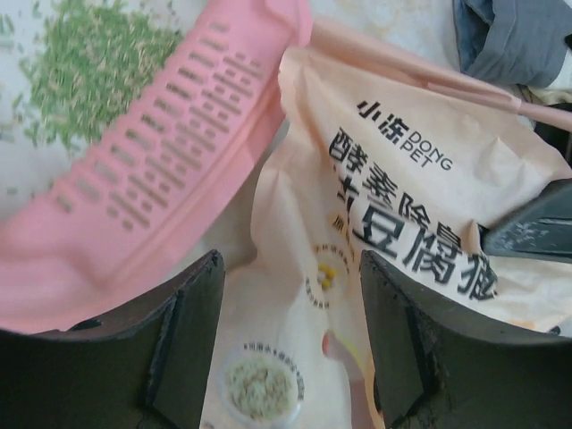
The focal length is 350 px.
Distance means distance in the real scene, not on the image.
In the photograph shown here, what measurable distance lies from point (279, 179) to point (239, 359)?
0.345 ft

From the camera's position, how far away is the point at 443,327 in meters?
0.071

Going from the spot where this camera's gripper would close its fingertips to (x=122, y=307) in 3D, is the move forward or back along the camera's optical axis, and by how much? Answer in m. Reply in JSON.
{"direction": "back", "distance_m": 0.061}

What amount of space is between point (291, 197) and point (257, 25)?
0.106 m

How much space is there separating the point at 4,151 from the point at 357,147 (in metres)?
0.236

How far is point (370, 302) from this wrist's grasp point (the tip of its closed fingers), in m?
0.037

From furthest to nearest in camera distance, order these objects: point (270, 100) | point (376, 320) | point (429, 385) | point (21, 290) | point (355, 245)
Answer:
point (270, 100) → point (355, 245) → point (21, 290) → point (376, 320) → point (429, 385)

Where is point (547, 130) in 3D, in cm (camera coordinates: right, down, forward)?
(18.2, -6.0, 24.4)

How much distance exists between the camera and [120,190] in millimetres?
175

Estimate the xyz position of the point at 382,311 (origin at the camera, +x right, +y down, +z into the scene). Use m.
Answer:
(0.030, 0.031, 0.111)

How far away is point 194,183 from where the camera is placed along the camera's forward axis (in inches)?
7.25

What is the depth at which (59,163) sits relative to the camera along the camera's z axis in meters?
0.244

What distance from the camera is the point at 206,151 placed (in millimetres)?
189

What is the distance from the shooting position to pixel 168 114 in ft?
0.623

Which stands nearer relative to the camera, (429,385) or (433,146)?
(429,385)

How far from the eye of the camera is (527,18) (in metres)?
0.339

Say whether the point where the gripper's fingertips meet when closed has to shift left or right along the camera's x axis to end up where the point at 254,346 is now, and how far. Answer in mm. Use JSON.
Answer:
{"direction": "left", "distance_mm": 22}

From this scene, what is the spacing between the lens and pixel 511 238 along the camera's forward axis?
0.204 m

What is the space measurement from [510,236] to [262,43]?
0.186 m

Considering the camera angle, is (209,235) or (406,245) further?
(209,235)

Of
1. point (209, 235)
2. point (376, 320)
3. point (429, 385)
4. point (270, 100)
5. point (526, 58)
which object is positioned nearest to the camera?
point (429, 385)

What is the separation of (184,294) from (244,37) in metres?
0.168

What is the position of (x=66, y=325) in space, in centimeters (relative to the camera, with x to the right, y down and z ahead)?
(-10.7, 5.3, 16.5)

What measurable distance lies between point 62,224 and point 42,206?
0.048ft

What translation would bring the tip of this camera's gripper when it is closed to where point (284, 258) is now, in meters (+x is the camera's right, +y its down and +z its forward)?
(-0.004, 0.006, 0.056)

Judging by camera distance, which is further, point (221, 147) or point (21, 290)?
point (221, 147)

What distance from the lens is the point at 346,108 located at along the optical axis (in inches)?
7.64
